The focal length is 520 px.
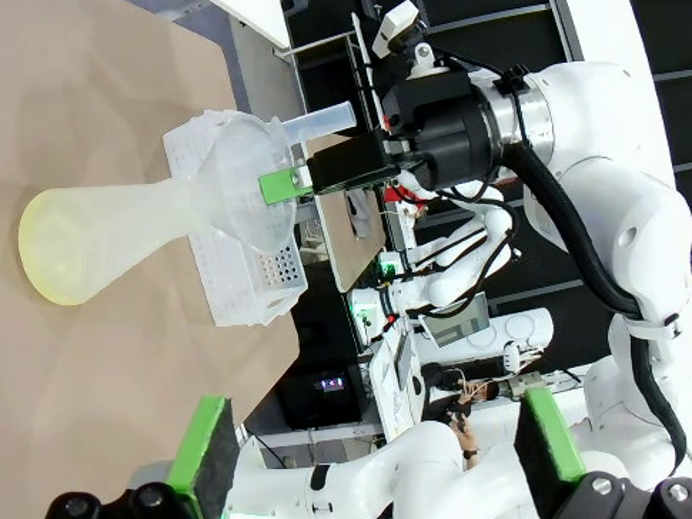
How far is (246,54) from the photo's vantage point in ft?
12.117

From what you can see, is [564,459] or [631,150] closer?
[564,459]

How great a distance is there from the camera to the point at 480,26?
445.3 cm

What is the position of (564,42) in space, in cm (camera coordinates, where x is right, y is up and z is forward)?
(196.7, 200.0, 413.4)

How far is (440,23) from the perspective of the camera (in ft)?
14.951

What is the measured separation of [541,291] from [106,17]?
177.98 inches

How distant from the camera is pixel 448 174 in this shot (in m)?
0.389

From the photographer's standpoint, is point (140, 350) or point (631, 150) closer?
point (631, 150)

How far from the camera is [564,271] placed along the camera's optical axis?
14.546ft

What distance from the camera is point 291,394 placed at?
2.834 meters

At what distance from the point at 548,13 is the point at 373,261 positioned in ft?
11.095

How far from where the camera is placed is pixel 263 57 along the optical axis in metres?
4.067

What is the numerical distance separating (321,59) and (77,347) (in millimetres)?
4803

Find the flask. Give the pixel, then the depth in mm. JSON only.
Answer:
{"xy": [112, 231], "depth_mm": 358}

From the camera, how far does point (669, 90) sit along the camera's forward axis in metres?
3.817

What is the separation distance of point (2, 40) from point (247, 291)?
414mm

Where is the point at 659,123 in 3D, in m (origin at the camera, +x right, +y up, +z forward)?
(2.785, 1.232, 3.905)

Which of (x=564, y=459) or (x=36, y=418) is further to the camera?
(x=36, y=418)
